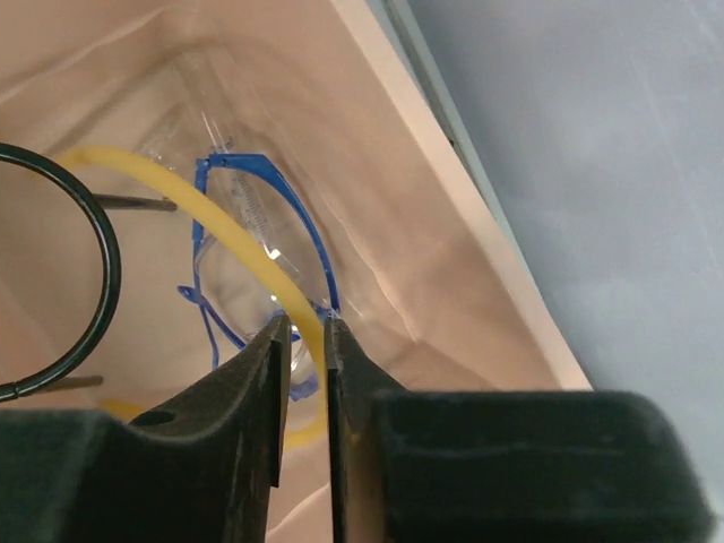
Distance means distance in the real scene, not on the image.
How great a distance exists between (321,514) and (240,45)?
0.797 feet

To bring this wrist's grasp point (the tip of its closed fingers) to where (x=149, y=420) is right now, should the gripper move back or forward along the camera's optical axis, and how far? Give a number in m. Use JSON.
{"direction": "back", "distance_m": 0.074}

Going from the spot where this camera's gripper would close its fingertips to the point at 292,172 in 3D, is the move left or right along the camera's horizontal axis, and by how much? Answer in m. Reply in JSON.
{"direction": "left", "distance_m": 0.023}

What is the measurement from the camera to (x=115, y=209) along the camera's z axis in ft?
0.872

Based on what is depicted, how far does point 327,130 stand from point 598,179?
0.610ft

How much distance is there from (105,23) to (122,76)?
38 millimetres

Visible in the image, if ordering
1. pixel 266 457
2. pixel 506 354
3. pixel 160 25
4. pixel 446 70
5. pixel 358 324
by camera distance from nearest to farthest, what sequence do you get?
pixel 266 457 → pixel 506 354 → pixel 160 25 → pixel 358 324 → pixel 446 70

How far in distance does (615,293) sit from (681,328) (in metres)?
0.044

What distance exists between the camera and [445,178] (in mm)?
176

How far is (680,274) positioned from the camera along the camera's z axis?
300mm

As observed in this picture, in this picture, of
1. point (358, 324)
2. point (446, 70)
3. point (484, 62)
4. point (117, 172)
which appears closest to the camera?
point (117, 172)

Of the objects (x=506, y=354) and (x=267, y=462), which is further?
(x=506, y=354)

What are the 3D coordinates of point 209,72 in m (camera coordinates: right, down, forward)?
(-0.086, -0.112, 0.271)

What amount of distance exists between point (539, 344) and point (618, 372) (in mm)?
244

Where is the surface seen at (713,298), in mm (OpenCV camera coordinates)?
(198, 15, 290)

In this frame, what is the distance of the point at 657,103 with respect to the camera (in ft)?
0.842

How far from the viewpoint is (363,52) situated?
165 mm

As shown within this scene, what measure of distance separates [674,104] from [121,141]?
28.9cm

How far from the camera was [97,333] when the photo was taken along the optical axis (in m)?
0.155

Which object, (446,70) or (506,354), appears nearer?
(506,354)

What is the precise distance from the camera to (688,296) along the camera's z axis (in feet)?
0.994

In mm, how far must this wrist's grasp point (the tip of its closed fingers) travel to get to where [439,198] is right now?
72

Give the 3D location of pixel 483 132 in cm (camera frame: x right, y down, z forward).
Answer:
(9.0, -10.3, 37.3)

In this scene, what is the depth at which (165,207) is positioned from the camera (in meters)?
0.274

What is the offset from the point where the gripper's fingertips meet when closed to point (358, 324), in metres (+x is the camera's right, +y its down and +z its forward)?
(0.014, 0.014, 0.155)

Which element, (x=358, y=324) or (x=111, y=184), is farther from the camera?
(x=358, y=324)

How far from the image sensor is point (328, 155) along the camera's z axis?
0.235 m
